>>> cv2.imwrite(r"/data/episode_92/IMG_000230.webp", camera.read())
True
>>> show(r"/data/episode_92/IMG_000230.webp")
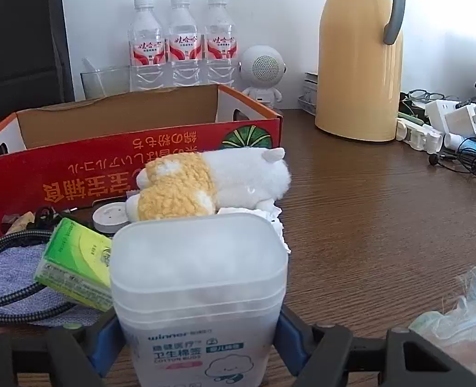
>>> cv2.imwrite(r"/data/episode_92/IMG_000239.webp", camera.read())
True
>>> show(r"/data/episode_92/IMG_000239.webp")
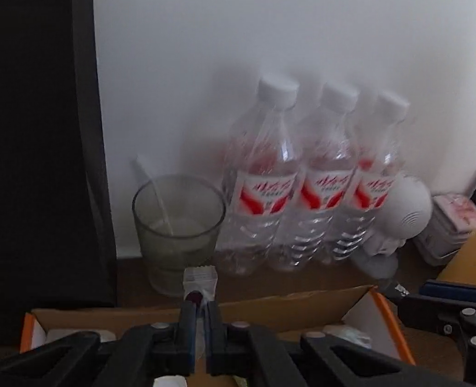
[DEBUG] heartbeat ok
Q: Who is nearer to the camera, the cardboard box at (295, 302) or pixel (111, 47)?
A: pixel (111, 47)
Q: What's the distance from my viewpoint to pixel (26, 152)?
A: 15.8 centimeters
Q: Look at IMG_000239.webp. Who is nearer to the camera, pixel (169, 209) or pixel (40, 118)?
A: pixel (40, 118)
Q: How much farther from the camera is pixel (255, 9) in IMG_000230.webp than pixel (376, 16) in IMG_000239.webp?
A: 32.0 centimeters
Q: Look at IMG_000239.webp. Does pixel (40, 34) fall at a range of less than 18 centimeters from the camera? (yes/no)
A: yes
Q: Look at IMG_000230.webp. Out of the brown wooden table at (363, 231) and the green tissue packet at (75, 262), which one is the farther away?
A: the brown wooden table
